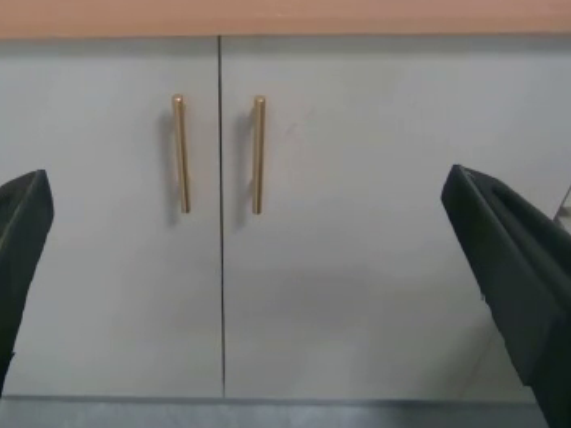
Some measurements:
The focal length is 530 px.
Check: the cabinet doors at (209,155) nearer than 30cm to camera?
no
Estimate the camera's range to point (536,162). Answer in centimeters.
around 64.9cm
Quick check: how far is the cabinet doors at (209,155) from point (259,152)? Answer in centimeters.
around 6.7cm
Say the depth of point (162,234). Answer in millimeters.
around 680mm
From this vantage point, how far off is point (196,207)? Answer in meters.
around 0.653m
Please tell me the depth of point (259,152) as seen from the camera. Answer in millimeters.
around 569mm
